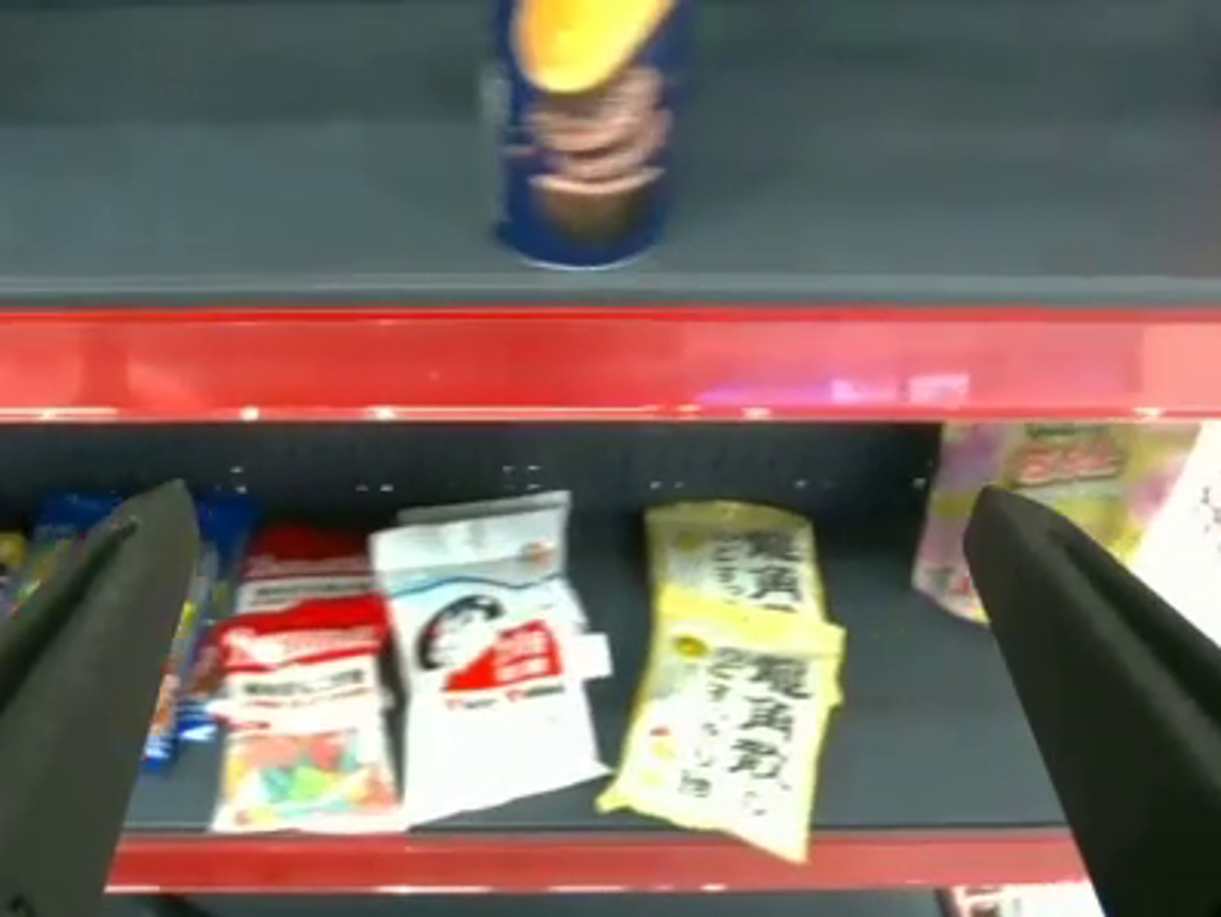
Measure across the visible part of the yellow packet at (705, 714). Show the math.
True size ≈ 12.5 cm
Edge pixels: (639, 697), (820, 744)
Size in pixels = √((820 - 639)² + (744 - 697)²) = 187 px
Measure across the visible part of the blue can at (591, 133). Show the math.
True size ≈ 5.6 cm
Edge pixels: (501, 133), (670, 133)
Size in pixels = 670 - 501 = 169 px
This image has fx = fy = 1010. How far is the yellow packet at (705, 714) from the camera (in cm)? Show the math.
Distance = focal length × true size / size in pixels = 1010 × 12.5 / 187 = 67.5 cm
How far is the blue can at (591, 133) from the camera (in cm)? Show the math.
Distance = focal length × true size / size in pixels = 1010 × 5.6 / 169 = 33.5 cm
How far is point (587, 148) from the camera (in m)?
0.332
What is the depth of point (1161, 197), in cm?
39.9
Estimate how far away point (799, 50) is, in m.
0.518
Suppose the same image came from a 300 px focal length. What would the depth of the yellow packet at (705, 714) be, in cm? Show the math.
Distance = focal length × true size / size in pixels = 300 × 12.5 / 187 = 20.1 cm
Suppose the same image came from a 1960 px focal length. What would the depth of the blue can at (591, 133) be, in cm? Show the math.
Distance = focal length × true size / size in pixels = 1960 × 5.6 / 169 = 64.9 cm
